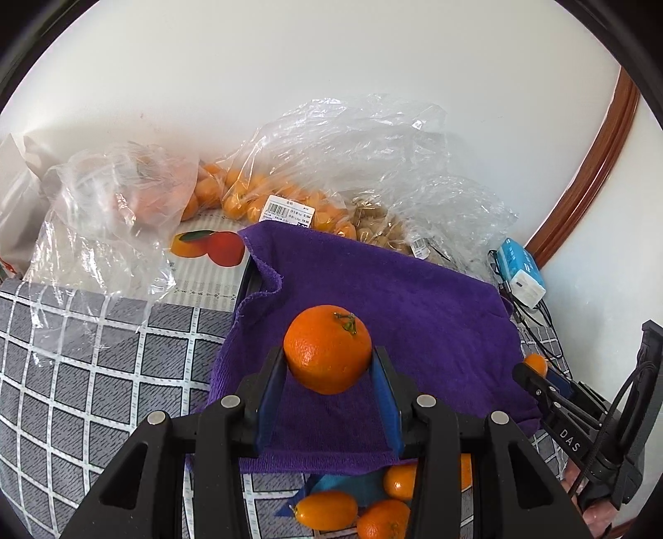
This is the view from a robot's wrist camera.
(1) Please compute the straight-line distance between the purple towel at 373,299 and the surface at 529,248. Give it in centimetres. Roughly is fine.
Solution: Approx. 56 cm
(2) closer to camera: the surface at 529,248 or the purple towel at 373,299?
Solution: The purple towel at 373,299
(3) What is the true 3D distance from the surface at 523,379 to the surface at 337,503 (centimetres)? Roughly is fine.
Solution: Approx. 18 cm
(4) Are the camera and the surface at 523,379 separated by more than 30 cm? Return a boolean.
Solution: False
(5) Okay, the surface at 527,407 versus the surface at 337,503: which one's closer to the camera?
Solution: The surface at 337,503
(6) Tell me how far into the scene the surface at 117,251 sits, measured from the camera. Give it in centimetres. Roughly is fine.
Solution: Approx. 16 cm
